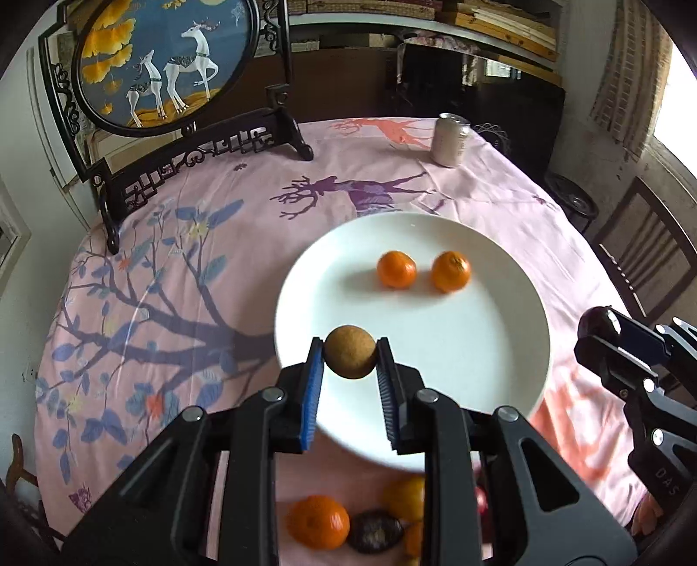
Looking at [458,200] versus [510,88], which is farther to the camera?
[510,88]

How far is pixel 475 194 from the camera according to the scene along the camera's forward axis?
356mm

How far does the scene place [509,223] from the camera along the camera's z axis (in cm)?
33.4

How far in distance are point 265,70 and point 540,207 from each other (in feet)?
3.456

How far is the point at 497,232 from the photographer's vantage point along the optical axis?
32.2 centimetres

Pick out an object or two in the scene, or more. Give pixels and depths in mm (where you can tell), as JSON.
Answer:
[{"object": "pink tablecloth", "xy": [209, 227], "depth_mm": 320}, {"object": "dark wrinkled fruit", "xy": [375, 531]}, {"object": "orange mandarin", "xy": [319, 521]}, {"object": "round tan fruit", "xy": [350, 357], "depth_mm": 108}]

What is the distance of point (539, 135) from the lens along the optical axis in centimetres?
105.1

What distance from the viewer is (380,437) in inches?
6.64

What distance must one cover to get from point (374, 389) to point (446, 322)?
9.3 cm

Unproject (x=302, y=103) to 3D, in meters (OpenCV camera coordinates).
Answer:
(-0.188, -0.704, 0.921)

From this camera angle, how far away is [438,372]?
0.689 ft

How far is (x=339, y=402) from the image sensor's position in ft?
0.614

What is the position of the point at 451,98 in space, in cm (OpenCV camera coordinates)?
(98.5, -169.0, 200.1)

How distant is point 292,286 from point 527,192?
16.63 inches

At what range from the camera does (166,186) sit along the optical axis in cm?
39.1

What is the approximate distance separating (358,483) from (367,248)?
223mm

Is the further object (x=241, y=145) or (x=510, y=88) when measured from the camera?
(x=510, y=88)
